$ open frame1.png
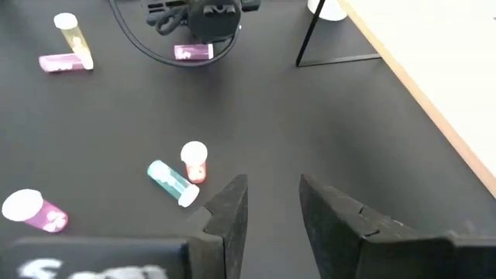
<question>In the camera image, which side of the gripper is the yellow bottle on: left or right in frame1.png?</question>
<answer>left</answer>
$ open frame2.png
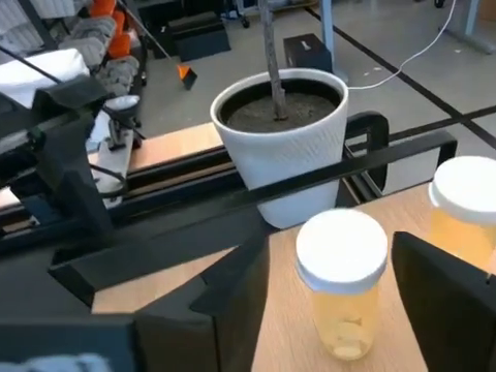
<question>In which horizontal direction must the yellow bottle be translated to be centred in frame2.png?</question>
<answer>left</answer>
